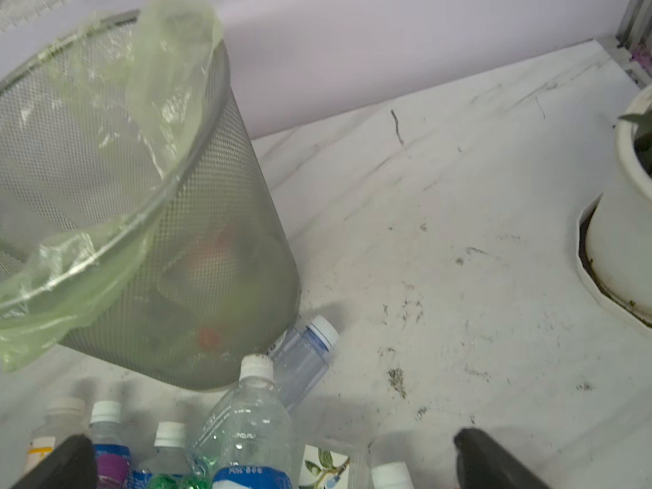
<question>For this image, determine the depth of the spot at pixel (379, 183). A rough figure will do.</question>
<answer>approximately 519 mm</answer>
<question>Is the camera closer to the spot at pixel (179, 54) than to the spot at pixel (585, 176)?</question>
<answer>yes</answer>
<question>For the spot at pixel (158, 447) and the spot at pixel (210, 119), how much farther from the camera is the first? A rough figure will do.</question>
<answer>approximately 149 mm</answer>
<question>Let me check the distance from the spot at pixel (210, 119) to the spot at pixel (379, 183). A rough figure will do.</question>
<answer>approximately 338 mm</answer>
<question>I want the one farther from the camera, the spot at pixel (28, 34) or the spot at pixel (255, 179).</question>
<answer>the spot at pixel (28, 34)</answer>
